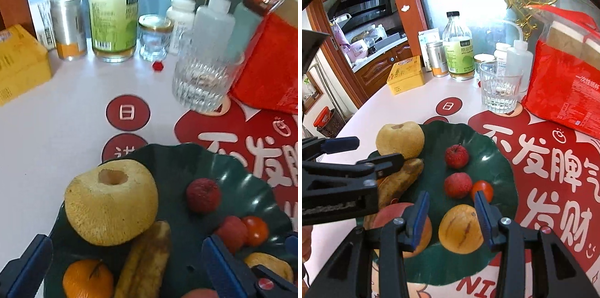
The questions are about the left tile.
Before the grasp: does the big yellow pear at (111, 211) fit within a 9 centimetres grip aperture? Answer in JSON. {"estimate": true}
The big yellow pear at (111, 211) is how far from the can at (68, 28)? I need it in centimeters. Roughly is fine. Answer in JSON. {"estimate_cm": 30}
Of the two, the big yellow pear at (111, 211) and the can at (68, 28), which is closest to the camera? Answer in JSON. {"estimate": "big yellow pear"}
